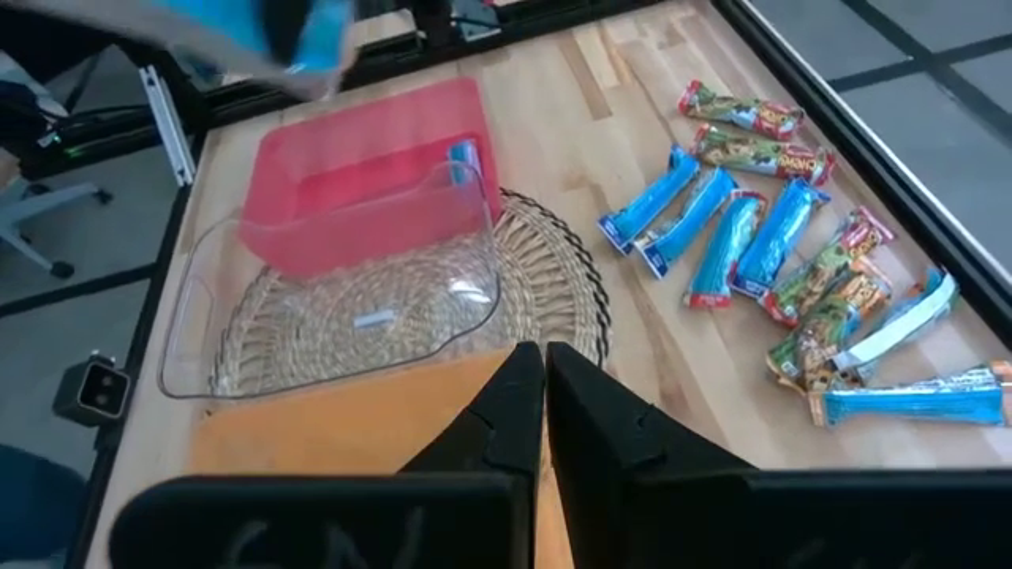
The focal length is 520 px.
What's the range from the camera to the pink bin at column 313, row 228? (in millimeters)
464 millimeters
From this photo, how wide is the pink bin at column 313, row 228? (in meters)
0.264 meters
